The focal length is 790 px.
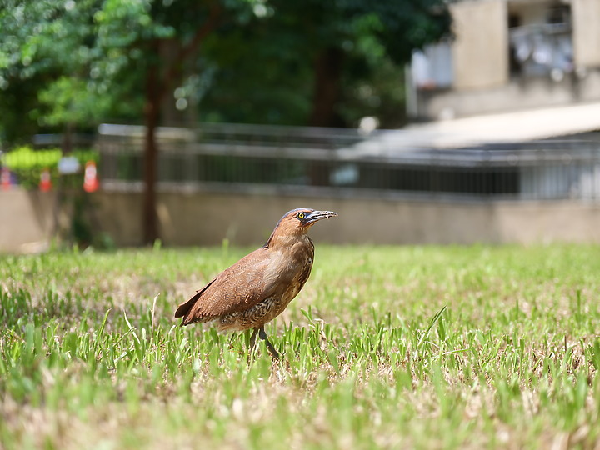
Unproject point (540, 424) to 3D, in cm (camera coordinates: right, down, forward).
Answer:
(85, 70, 279)

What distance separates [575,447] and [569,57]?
1926cm

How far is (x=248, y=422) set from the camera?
9.12 feet

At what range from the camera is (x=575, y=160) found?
1755 centimetres

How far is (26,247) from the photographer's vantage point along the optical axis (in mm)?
16891

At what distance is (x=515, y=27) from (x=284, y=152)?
7.96m

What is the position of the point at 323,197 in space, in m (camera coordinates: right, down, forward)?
(0.53, -0.63, 17.86)

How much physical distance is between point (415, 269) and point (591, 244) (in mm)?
6517

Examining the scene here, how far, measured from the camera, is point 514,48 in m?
21.3

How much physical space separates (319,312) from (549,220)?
41.2ft

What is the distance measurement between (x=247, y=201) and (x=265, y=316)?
13.3 m

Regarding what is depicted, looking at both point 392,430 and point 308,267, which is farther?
point 308,267

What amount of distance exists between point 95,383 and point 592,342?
3.38m

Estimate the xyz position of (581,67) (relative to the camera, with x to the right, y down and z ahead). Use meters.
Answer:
(7.05, -3.94, 19.88)

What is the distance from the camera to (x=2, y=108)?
15625 millimetres

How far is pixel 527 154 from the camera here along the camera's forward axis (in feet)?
58.5

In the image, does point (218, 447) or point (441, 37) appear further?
point (441, 37)

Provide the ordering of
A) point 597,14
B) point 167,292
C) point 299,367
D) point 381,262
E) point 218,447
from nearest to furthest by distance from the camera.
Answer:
point 218,447, point 299,367, point 167,292, point 381,262, point 597,14

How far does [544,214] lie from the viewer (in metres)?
17.7

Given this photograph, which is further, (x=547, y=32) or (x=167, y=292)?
(x=547, y=32)

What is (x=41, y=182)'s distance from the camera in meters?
17.1

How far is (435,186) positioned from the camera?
18.0m

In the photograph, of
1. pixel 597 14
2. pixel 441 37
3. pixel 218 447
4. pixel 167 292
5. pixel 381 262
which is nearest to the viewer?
pixel 218 447
